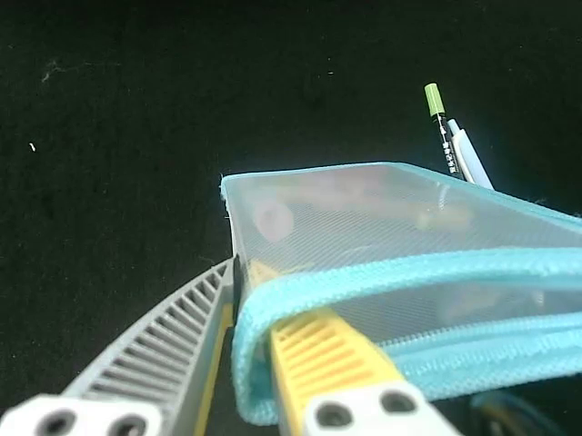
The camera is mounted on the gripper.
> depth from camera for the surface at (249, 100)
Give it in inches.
12.6 inches
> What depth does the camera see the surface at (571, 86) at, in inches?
12.8 inches
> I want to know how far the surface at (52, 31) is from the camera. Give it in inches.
13.1 inches
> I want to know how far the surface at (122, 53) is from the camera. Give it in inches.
12.9 inches
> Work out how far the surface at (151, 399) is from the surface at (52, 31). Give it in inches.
13.7 inches
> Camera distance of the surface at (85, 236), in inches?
11.6 inches
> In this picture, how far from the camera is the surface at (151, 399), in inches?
3.2 inches
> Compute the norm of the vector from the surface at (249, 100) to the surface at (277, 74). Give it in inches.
1.2 inches
